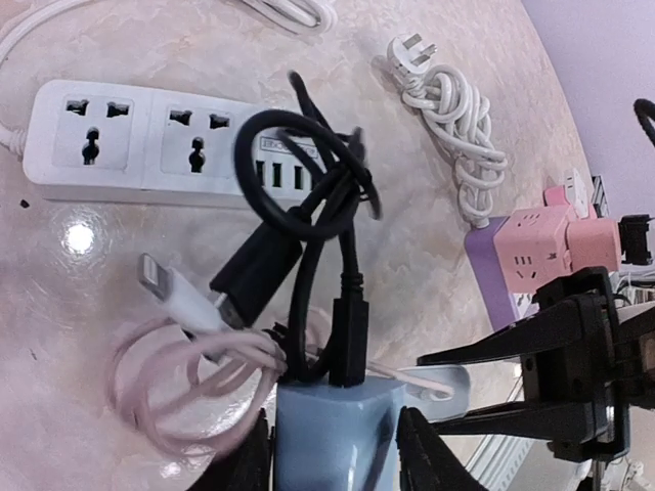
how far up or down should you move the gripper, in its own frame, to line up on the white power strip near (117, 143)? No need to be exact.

up by 68 millimetres

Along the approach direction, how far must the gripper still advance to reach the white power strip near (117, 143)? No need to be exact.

78 millimetres

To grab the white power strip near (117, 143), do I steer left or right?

left

